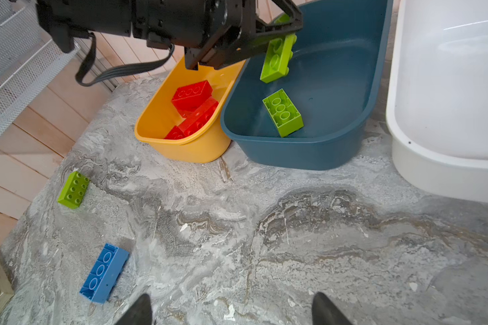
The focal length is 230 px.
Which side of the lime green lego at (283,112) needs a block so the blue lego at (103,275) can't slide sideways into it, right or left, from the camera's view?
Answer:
Left.
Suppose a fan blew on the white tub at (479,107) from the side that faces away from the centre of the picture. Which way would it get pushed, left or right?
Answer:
Left.
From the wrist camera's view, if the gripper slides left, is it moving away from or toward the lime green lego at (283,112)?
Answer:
Away from.
